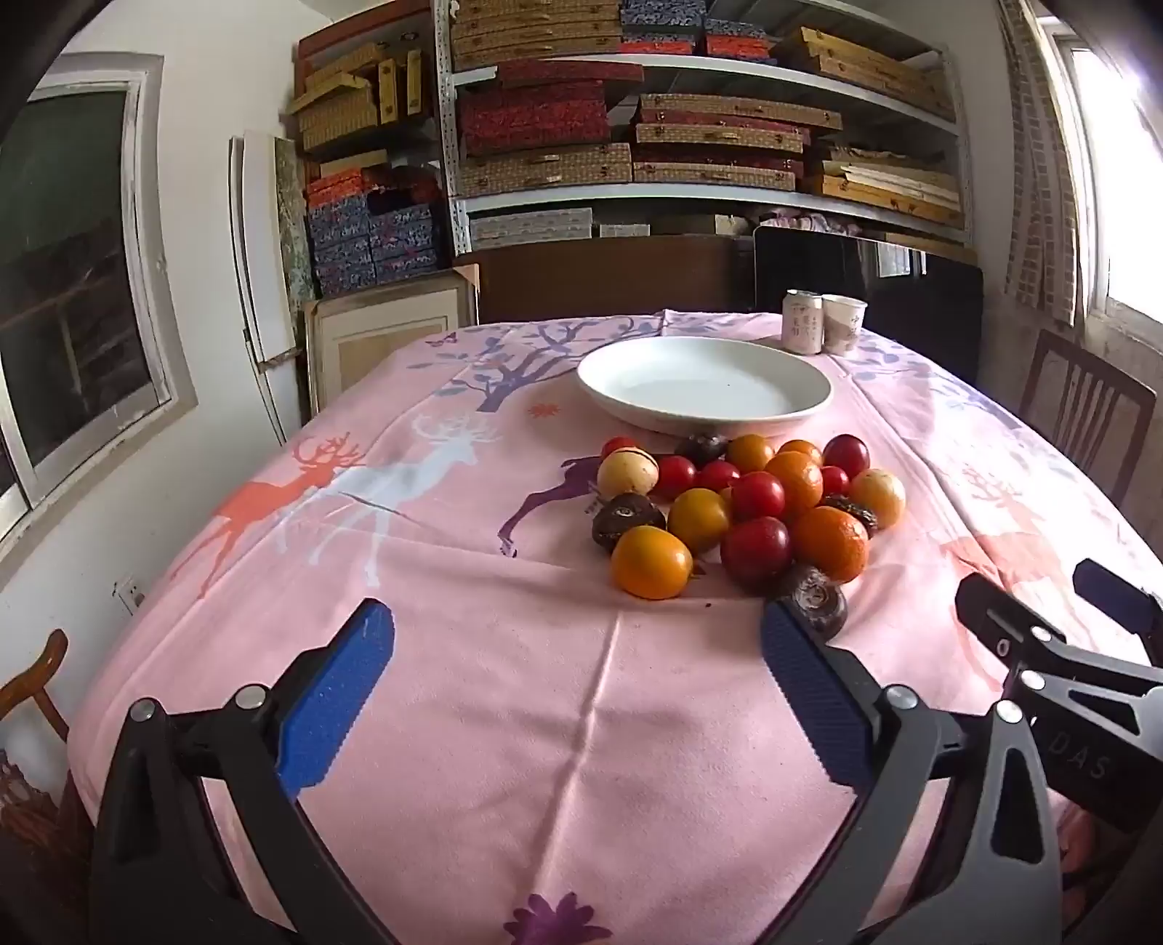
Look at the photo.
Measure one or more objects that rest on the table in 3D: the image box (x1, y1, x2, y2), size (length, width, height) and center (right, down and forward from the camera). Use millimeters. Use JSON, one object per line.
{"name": "orange fruit", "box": [611, 526, 693, 600], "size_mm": [39, 24, 28], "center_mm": [36, 48, 218]}

